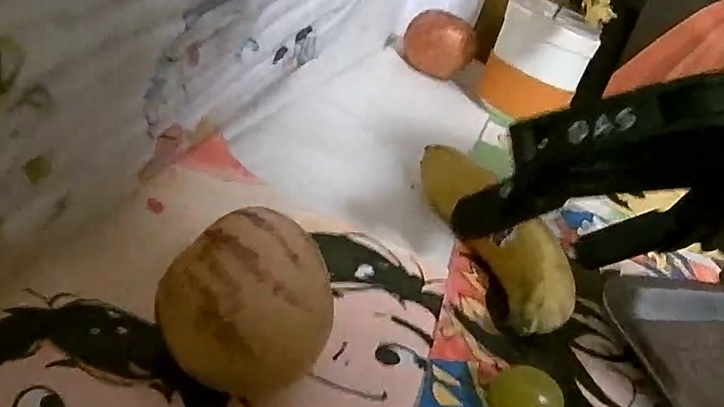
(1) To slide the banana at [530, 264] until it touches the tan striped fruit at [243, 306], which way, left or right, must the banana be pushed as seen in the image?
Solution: left
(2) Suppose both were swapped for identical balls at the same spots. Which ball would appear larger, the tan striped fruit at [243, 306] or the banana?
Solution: the tan striped fruit
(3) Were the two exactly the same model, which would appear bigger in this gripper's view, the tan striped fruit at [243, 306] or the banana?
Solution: the tan striped fruit
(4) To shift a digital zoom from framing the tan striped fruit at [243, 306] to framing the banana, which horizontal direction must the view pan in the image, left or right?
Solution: right
